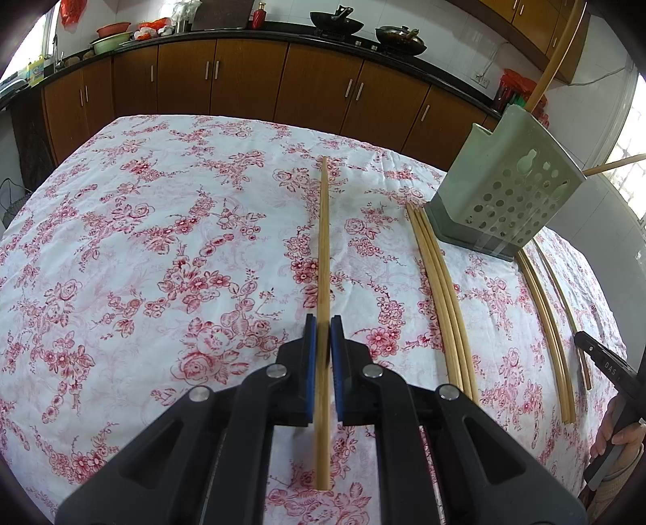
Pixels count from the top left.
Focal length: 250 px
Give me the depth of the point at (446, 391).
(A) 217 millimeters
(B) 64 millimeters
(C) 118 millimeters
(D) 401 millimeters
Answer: (B)
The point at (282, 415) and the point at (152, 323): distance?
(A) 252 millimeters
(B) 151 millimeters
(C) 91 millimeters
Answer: (C)
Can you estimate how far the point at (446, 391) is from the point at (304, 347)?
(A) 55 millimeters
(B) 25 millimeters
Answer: (A)
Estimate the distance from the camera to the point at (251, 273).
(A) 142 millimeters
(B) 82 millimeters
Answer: (A)
